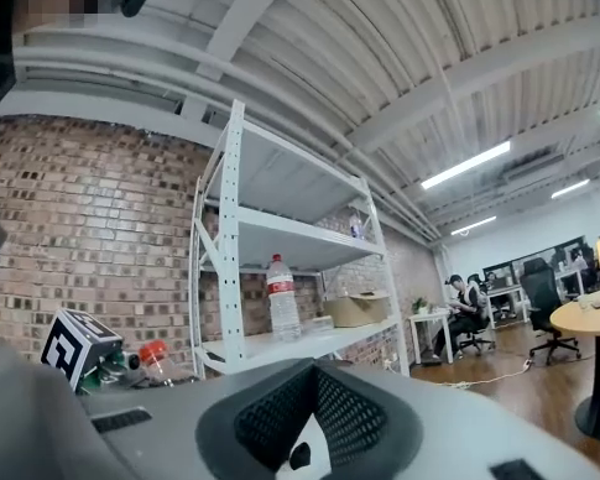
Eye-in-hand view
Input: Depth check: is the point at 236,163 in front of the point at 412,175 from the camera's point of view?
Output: yes
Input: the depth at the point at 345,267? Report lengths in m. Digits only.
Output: 1.84
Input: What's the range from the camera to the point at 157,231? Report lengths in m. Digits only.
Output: 0.91
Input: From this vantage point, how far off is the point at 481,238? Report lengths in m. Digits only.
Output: 3.70
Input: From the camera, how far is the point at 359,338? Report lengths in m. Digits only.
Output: 0.66
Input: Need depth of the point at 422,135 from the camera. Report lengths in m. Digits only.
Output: 1.98
